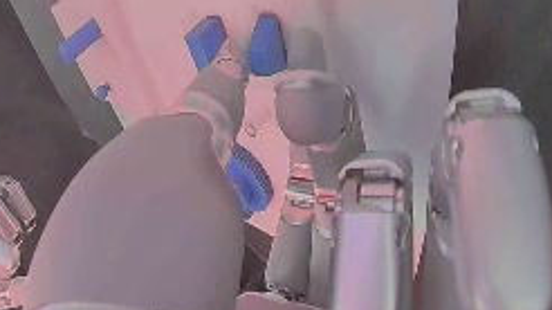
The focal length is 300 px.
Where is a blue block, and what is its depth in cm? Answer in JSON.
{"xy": [205, 41], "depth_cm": 15.0}
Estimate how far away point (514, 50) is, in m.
0.09
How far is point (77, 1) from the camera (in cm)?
26.7
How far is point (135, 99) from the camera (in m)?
0.29
